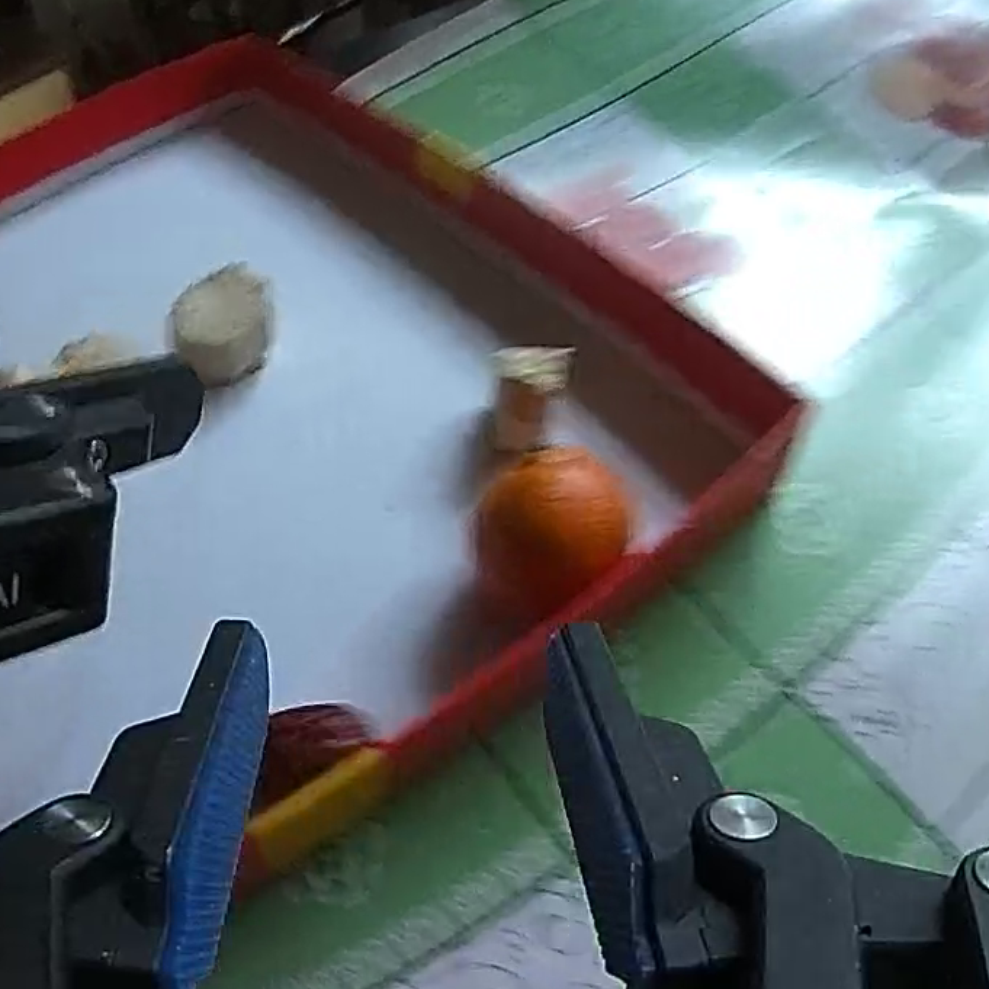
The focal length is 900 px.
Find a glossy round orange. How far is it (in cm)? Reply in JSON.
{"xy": [556, 516], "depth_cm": 16.6}
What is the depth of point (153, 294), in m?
0.268
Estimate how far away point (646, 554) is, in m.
0.161
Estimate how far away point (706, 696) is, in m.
0.174
